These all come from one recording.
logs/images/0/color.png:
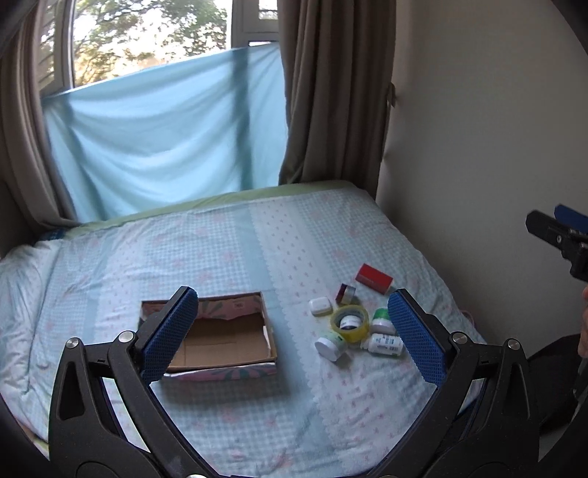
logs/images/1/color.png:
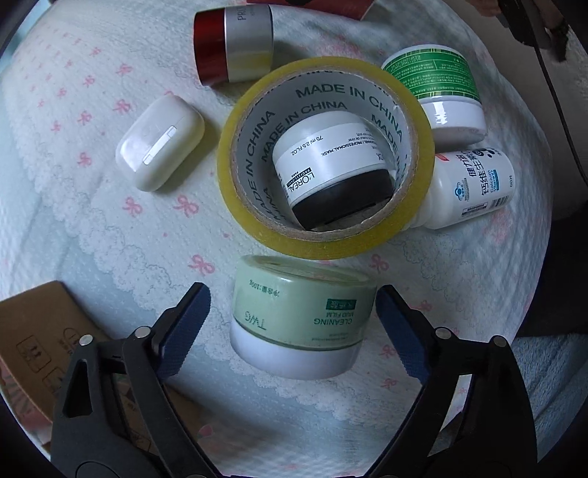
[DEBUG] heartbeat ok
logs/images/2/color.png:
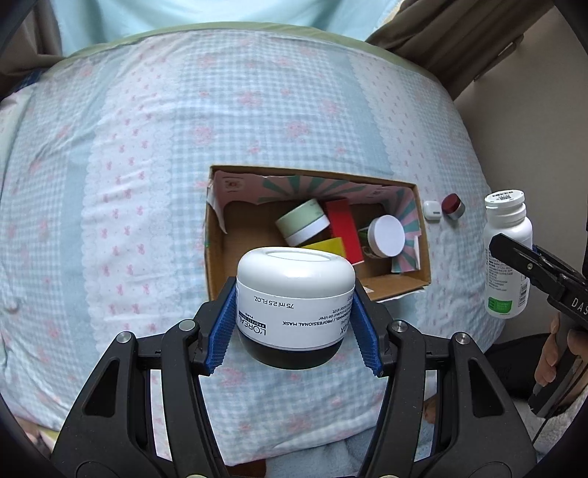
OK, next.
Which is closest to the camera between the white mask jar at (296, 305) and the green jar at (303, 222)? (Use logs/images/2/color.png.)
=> the white mask jar
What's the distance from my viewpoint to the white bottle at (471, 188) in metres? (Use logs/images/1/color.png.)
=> 0.105 metres
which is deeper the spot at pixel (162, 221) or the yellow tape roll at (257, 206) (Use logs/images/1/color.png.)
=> the spot at pixel (162, 221)
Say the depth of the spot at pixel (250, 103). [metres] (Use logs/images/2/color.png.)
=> 0.385 metres
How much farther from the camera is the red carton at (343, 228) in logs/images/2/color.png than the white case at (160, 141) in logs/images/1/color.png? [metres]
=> 0.240 metres
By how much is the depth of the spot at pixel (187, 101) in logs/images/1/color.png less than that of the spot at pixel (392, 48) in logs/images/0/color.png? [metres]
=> 0.564 metres
